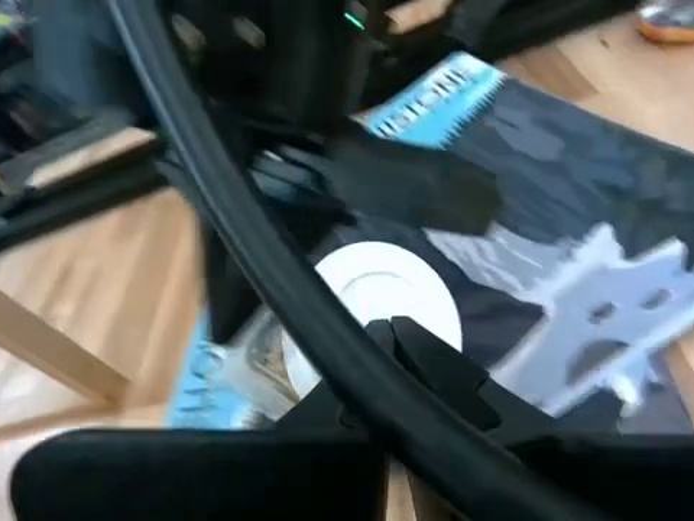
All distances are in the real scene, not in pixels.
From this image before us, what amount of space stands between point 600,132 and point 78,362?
27.4 centimetres

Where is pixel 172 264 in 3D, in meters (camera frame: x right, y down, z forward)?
(-0.120, 0.003, 0.320)

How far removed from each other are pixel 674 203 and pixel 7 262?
52.0 cm

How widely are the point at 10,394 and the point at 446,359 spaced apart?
323mm

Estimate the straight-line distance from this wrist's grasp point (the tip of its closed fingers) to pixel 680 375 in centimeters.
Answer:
10.4

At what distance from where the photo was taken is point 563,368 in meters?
0.159

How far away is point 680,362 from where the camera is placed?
5.86 inches

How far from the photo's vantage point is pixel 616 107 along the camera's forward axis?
0.764 feet

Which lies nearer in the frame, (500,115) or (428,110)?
(500,115)

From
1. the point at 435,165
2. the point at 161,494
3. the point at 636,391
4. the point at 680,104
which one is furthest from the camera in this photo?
the point at 680,104

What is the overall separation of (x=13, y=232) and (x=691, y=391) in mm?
538

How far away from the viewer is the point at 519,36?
30.1 centimetres

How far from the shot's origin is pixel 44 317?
0.343m

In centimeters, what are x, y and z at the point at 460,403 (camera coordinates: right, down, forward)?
(1.6, 2.1, 6.7)

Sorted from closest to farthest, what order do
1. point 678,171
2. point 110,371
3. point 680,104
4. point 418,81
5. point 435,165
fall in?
1. point 435,165
2. point 678,171
3. point 680,104
4. point 110,371
5. point 418,81

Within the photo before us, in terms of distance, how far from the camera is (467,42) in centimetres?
30.6

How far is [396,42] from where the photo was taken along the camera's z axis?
339mm

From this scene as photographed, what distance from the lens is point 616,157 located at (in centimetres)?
20.3

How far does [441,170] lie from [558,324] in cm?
8.2

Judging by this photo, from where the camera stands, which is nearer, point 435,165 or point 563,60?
point 435,165

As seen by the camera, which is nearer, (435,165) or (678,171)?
(435,165)

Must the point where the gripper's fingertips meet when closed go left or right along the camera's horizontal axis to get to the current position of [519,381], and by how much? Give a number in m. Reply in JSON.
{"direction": "right", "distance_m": 0.052}

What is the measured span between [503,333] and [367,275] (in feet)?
0.222

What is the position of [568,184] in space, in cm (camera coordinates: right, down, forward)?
(9.5, -3.3, 20.3)

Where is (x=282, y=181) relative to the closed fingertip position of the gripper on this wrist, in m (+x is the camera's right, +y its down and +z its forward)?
(-0.030, -0.047, 0.047)

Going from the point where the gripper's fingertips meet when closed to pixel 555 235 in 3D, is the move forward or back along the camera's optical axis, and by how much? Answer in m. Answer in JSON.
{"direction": "forward", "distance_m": 0.081}

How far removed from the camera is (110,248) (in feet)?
1.220
